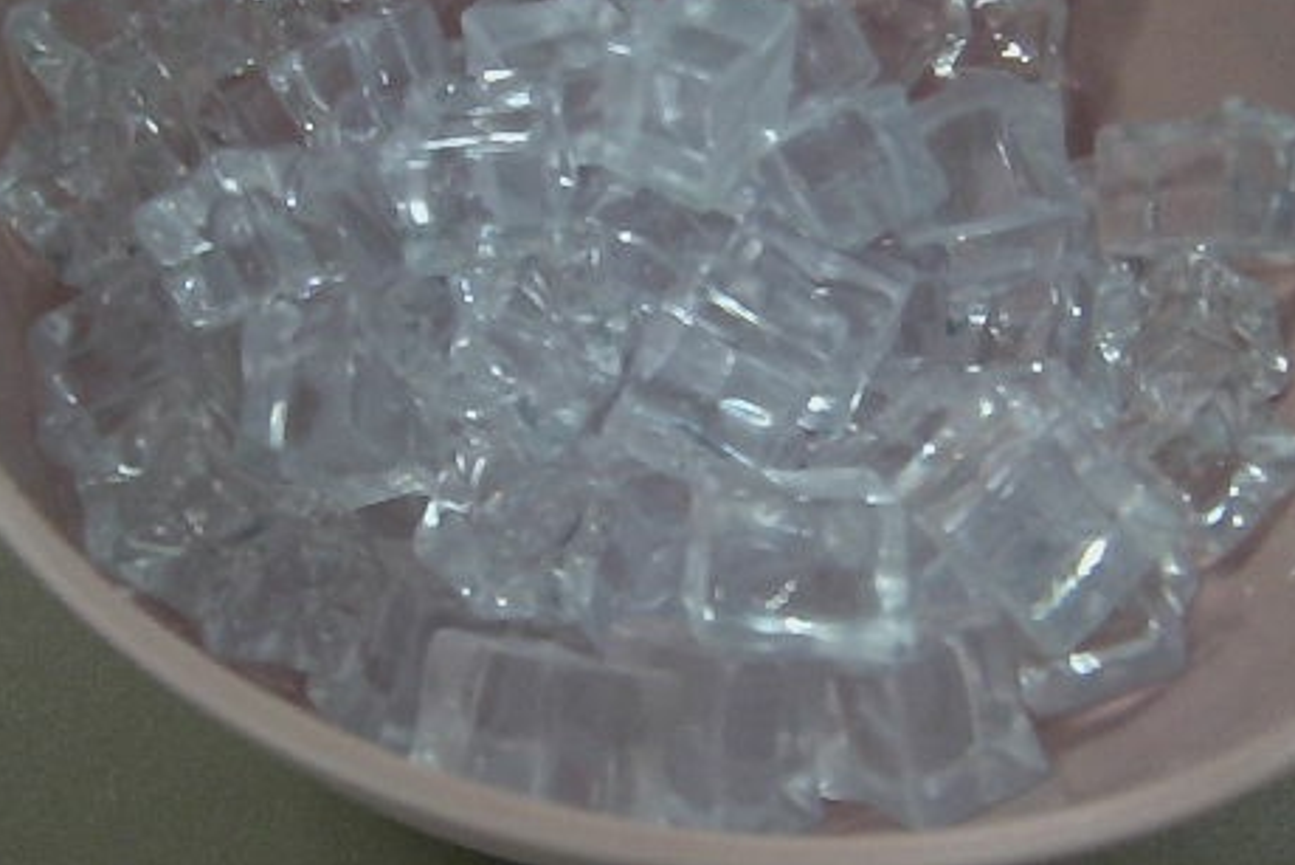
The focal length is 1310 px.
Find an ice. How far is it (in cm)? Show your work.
Position in the image: (1231, 181)
Edge pixels: (1208, 249), (1217, 112)
Size in pixels = sqrt((1217 - 1208)**2 + (249 - 112)**2) = 137 px
Actual size ~ 2.1 cm
Depth = focal length * actual size / size in pixels = 1310 * 2.1 / 137 = 20.1 cm
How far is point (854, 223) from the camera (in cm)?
19.6
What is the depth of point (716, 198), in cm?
19.1
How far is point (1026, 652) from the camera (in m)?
0.16
